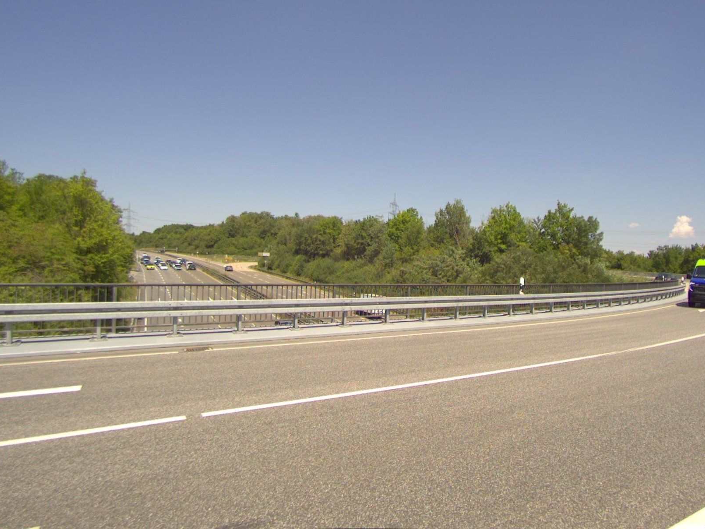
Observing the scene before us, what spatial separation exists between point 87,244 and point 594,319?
3261 cm

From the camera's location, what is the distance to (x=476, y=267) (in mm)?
61940

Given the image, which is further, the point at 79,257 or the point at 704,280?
the point at 79,257

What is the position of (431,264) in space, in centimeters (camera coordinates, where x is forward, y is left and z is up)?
(7290, -1341, -5)

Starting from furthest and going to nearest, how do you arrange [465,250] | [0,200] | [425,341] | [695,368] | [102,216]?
[465,250] → [102,216] → [0,200] → [425,341] → [695,368]

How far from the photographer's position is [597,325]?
476 inches

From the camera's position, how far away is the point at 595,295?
1860 centimetres

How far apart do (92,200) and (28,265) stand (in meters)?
6.79

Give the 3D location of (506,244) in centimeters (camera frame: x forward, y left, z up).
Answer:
(6626, -2371, 305)

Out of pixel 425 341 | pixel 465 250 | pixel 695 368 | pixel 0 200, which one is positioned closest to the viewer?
pixel 695 368

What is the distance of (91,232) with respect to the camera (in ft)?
103

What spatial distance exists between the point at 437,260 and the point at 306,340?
60233mm

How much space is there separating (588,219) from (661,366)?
173ft

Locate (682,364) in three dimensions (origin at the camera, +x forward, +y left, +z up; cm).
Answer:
(697, -544, -158)

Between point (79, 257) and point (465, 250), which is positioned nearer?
point (79, 257)

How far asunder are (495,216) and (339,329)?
207 ft

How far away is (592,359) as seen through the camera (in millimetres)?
7298

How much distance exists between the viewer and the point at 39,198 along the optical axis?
4535cm

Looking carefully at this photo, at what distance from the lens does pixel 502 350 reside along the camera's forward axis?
8056mm

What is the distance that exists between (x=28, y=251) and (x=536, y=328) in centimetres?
2780

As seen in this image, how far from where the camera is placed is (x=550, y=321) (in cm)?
1269

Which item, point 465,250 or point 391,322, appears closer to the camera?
point 391,322

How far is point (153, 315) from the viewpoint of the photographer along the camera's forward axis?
30.2 ft
